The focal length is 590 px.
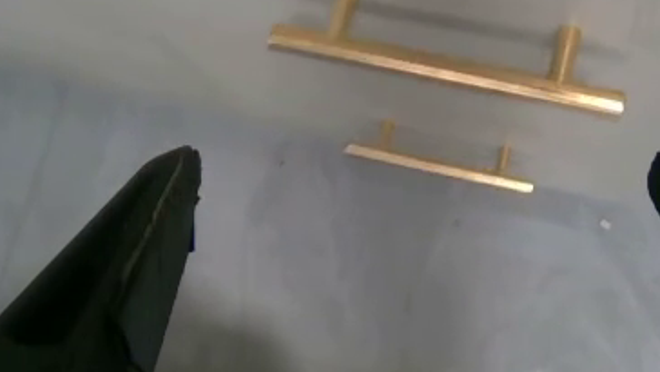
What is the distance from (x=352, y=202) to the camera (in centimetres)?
68.6

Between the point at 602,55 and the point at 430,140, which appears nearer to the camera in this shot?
the point at 602,55

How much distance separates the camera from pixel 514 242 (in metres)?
0.647

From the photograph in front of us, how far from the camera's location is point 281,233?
699mm

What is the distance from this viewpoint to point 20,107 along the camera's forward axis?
0.777 metres

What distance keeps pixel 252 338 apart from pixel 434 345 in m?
0.207

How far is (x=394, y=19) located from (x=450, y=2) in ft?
0.123

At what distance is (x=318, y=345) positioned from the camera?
2.221 ft

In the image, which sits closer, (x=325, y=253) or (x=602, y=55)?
(x=602, y=55)

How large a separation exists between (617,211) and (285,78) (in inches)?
16.50

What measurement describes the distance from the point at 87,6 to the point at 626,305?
578 millimetres

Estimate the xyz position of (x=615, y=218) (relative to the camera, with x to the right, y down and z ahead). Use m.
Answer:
(0.315, 0.036, 0.629)

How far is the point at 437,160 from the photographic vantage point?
49.4cm

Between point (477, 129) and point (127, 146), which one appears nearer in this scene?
point (477, 129)

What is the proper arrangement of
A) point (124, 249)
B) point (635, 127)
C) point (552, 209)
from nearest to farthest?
point (124, 249), point (635, 127), point (552, 209)

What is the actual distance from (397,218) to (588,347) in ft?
0.820

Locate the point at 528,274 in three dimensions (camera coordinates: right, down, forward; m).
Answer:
(0.219, 0.098, 0.640)

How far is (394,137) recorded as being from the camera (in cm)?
48.5

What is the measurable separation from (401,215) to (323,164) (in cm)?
10.9

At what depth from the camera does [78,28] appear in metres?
0.433

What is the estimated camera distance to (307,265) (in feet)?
2.261

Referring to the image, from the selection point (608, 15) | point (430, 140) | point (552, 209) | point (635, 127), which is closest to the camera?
point (608, 15)

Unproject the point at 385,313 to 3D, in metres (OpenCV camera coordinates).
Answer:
(0.063, 0.143, 0.667)
